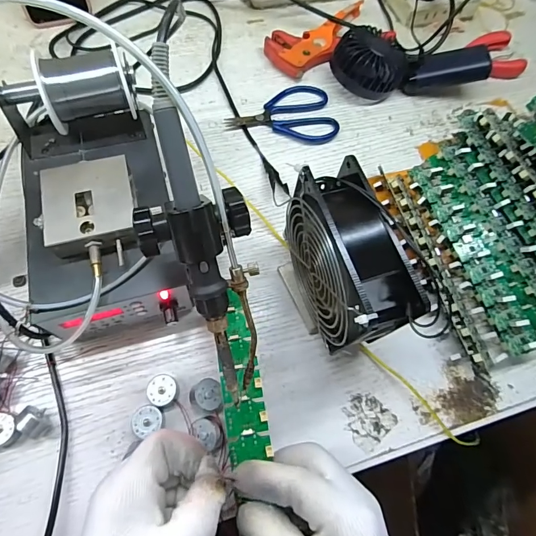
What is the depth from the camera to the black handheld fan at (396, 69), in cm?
46.5
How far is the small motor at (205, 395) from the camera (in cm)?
30.3
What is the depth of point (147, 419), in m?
0.29
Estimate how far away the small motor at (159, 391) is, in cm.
30.6
